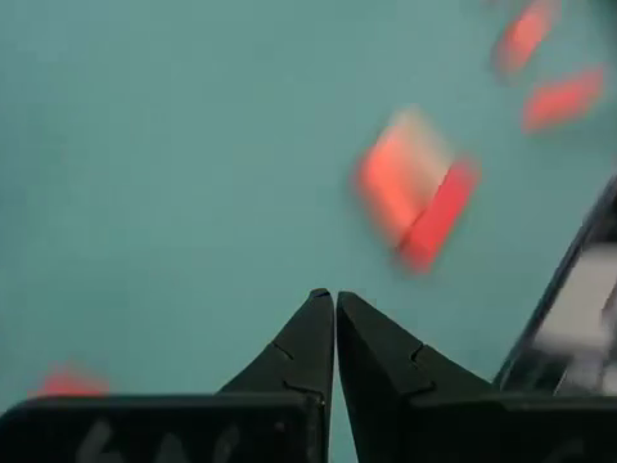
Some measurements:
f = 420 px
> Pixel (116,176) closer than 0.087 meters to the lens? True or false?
False.
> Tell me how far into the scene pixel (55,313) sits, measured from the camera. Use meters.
0.198 meters.
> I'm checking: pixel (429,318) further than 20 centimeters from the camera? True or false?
True.
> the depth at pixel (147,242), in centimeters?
21.9 centimeters.
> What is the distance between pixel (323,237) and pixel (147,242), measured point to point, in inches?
4.3 inches.
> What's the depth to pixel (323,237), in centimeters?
27.4 centimeters.
